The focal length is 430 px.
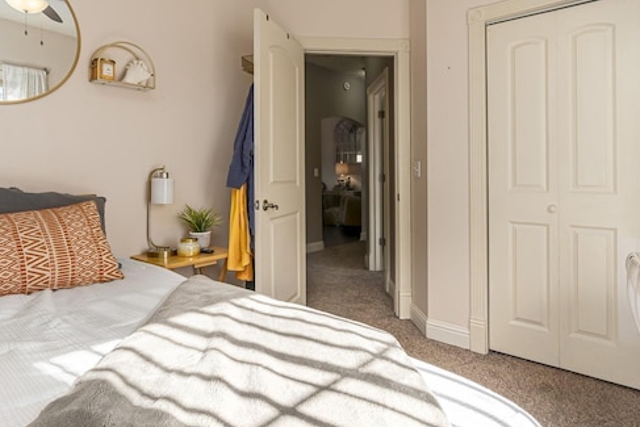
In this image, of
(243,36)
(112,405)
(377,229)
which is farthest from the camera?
(377,229)

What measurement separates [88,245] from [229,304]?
0.83m

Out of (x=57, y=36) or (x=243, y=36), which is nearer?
(x=57, y=36)

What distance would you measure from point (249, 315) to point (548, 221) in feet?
6.52

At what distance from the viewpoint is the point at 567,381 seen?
2.22m

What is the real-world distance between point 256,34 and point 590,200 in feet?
6.84

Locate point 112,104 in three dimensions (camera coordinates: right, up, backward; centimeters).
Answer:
(-114, 59, -238)

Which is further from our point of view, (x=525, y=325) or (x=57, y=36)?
(x=525, y=325)

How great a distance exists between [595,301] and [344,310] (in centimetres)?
181

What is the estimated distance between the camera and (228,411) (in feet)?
2.01

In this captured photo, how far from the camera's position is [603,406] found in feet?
6.41

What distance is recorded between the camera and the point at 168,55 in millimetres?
2676

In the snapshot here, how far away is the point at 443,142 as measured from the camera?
2751 mm

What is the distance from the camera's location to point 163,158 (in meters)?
2.64

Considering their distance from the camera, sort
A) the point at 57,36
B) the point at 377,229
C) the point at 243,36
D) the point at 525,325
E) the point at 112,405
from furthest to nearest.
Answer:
1. the point at 377,229
2. the point at 243,36
3. the point at 525,325
4. the point at 57,36
5. the point at 112,405

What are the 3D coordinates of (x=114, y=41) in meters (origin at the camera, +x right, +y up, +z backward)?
(-1.12, 0.93, -2.38)

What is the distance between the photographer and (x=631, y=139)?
7.06 feet

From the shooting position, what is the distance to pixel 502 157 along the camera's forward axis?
2.55 meters

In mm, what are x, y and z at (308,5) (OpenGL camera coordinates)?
(-89, 1574, -3320)

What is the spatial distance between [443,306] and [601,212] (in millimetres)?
1068

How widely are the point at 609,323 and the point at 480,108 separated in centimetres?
139

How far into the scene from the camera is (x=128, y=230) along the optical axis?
8.02ft

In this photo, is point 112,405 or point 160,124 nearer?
point 112,405
